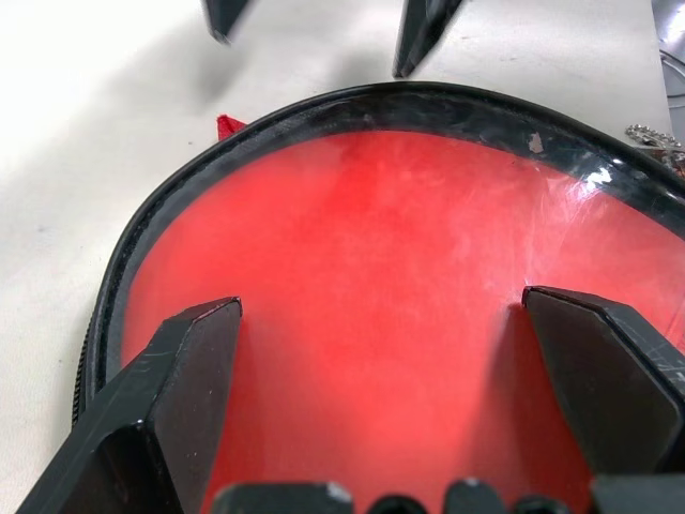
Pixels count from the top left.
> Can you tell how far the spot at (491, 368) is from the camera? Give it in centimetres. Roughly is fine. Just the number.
10
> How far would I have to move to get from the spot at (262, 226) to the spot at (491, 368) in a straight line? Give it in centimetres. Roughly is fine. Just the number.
7
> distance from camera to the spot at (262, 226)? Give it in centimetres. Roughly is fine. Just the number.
12
